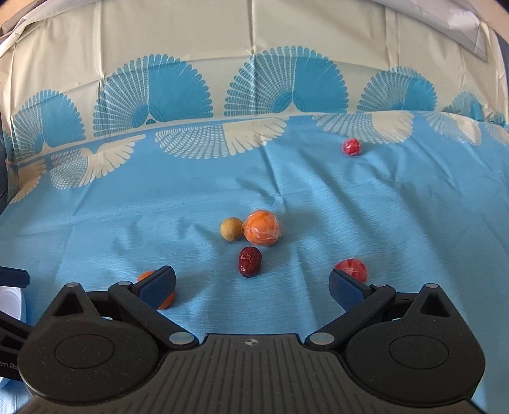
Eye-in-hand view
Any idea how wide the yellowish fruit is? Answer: 24 millimetres
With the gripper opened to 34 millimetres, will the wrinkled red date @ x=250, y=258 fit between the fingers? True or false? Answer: True
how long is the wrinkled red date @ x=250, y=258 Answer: 30 millimetres
